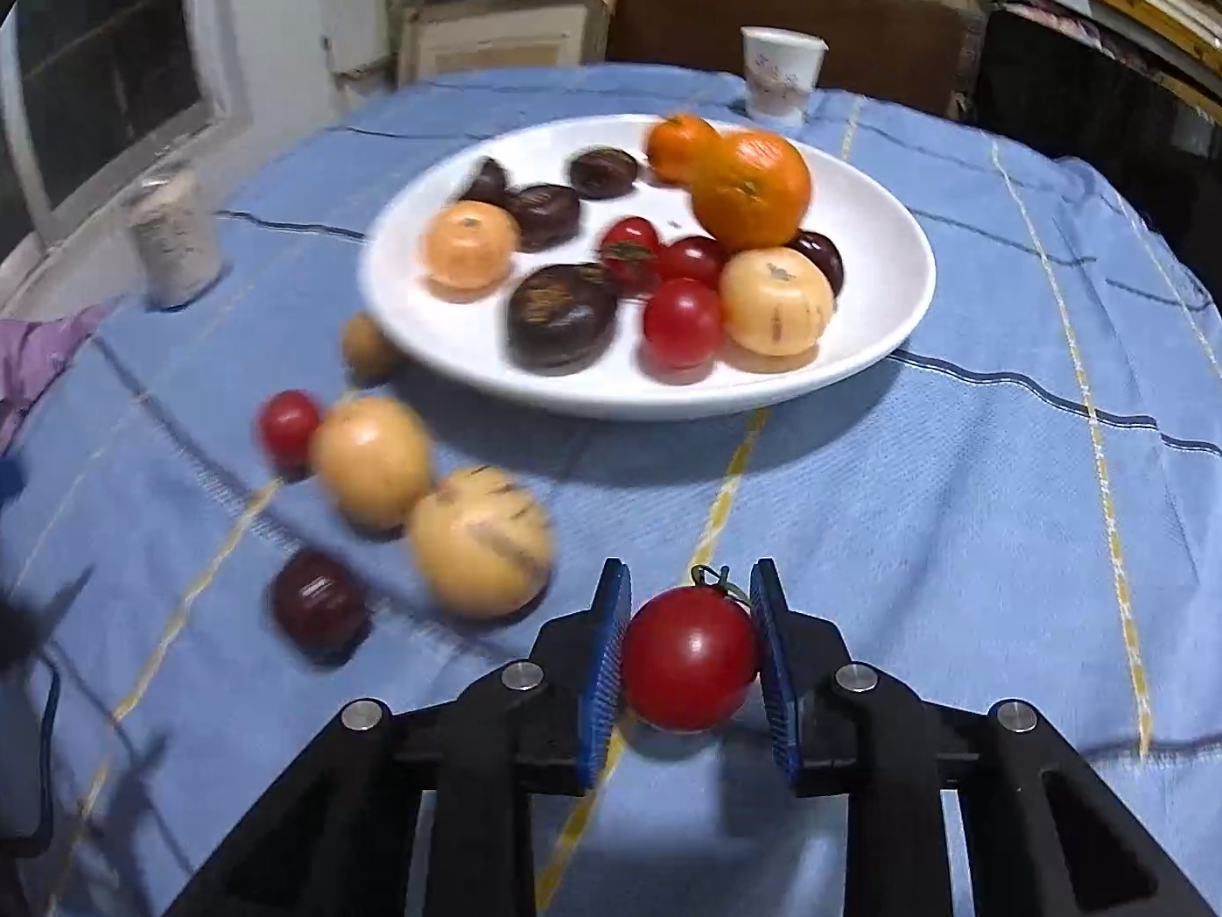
1. First claim: the cherry tomato at (685, 310) is nearer the camera than the wrinkled dark-maroon round fruit at (316, 595). Second claim: the wrinkled dark-maroon round fruit at (316, 595) is nearer the camera than the cherry tomato at (685, 310). Which is true, the first claim or the second claim?
The second claim
2. Would sliding the wrinkled dark-maroon round fruit at (316, 595) rightward in the image start closing the horizontal gap to the cherry tomato at (685, 310)?
Yes
3. If a second camera were placed far out along the first camera's view direction, facing back at it, which object would it see as more distant, the cherry tomato at (685, 310) or the red tomato at (690, 646)?
The red tomato
4. Which would be the incorrect pick if the instruction was 'take the one on the left in this view', the wrinkled dark-maroon round fruit at (316, 595) or the red tomato at (690, 646)?
The red tomato
